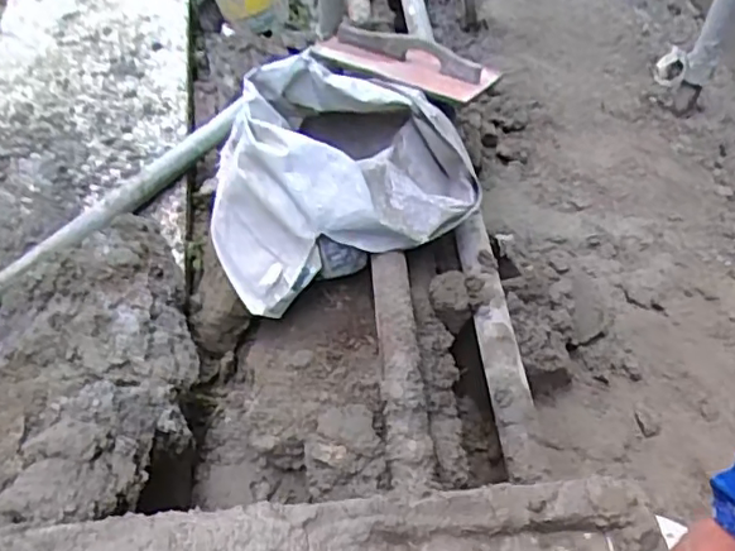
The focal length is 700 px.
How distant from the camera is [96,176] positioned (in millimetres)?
1406

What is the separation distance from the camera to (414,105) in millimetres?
1034

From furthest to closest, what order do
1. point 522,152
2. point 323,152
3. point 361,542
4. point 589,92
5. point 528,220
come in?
point 589,92
point 522,152
point 528,220
point 323,152
point 361,542

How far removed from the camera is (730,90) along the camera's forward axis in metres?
1.672

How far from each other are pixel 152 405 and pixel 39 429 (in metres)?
0.117

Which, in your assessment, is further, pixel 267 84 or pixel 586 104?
pixel 586 104

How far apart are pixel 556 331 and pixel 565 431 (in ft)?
0.472

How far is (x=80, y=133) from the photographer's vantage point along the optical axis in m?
1.513

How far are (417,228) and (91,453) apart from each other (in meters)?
0.501

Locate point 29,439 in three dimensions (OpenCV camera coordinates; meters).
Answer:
(-0.329, 0.159, 0.685)

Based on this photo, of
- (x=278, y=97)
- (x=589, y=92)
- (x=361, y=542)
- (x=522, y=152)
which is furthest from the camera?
(x=589, y=92)

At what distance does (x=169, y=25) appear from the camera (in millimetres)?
1877

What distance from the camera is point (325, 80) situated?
104.6 cm

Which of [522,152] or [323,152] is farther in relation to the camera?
[522,152]

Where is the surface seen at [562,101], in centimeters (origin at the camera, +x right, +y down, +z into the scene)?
(44.3, -39.5, 160.0)

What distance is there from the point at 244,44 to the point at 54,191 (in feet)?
2.346

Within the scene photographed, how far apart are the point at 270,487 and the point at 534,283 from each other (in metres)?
0.489

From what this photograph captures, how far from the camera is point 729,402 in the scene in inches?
41.86

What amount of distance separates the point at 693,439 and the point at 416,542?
1.935 ft

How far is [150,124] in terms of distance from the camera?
1.533m

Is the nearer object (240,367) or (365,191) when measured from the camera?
(365,191)

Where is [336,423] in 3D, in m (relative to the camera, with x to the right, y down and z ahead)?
(-0.040, 0.192, 0.911)

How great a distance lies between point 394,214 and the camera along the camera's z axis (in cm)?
96.0
